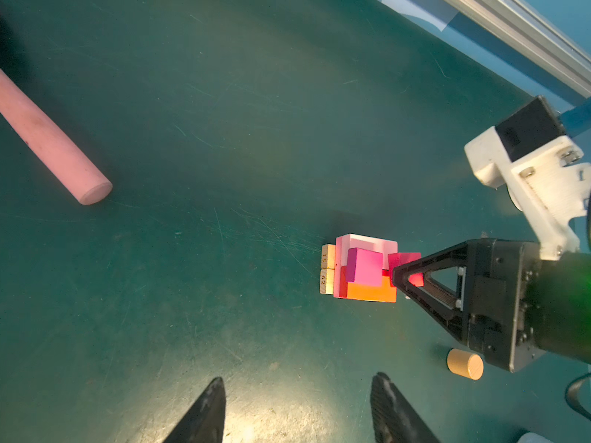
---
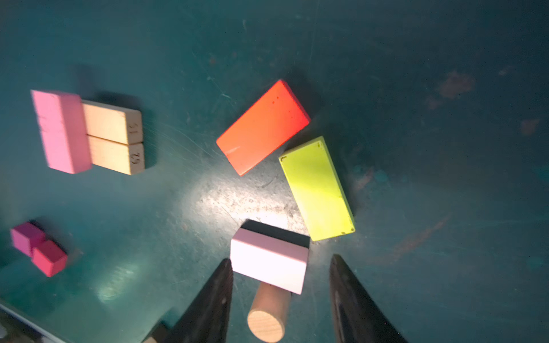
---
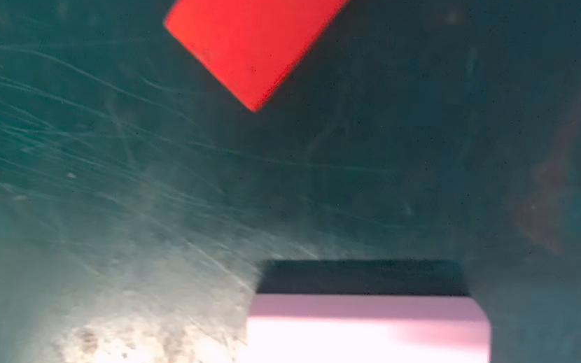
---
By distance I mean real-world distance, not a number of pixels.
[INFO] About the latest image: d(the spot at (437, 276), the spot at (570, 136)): 4 cm
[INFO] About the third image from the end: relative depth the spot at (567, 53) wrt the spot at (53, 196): 21 cm
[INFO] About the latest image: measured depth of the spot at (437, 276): 13 cm
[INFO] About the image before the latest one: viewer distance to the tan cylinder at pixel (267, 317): 14 cm
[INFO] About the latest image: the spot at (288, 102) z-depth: 13 cm
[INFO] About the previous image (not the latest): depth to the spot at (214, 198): 16 cm
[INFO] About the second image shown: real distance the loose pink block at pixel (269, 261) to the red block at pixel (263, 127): 9 cm
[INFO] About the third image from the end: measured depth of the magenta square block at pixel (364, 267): 22 cm
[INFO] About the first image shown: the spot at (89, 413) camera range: 18 cm
